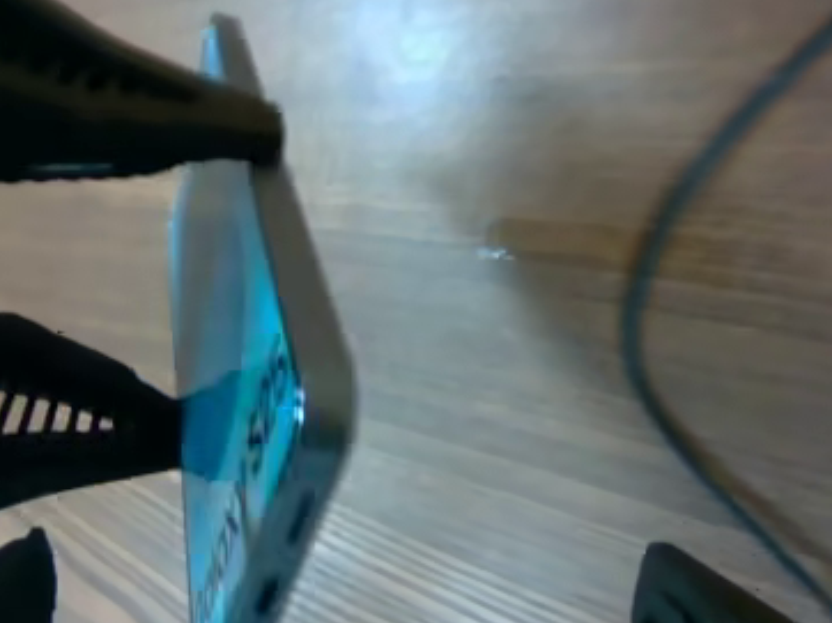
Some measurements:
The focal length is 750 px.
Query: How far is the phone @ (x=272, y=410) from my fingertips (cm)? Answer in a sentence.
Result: The separation between the fingertips and the phone @ (x=272, y=410) measures 2.4 cm.
